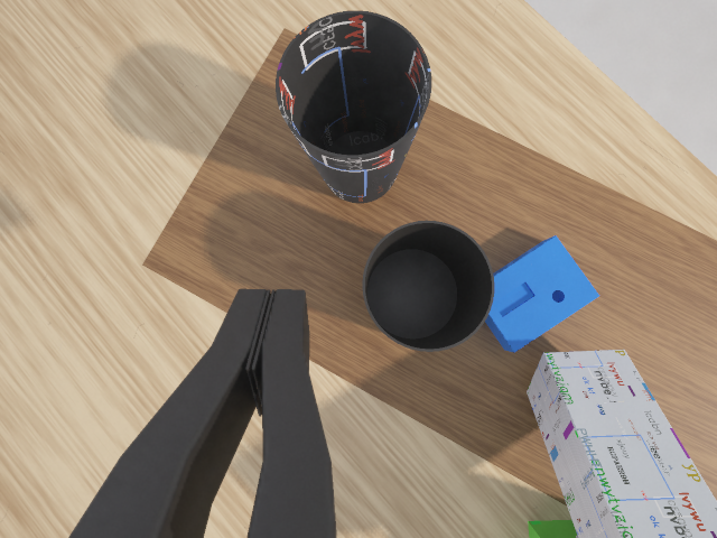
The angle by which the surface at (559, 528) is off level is 90 deg.
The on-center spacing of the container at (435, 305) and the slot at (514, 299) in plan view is 6.9 centimeters.
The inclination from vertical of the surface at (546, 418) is 0 deg.
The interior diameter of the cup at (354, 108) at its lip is 7.6 centimeters.
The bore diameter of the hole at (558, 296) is 0.9 centimeters.
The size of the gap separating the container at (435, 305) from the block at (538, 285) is 0.5 centimeters.
